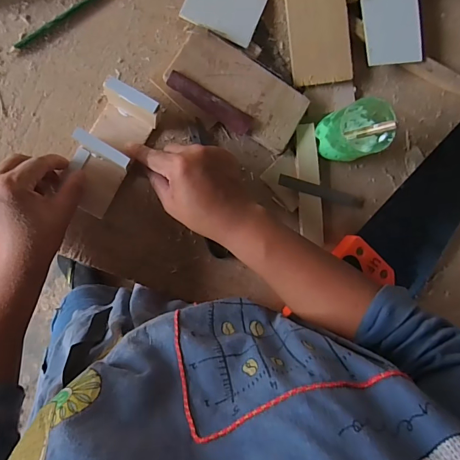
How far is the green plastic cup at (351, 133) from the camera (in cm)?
39.8
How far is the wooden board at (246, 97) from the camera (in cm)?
39.7
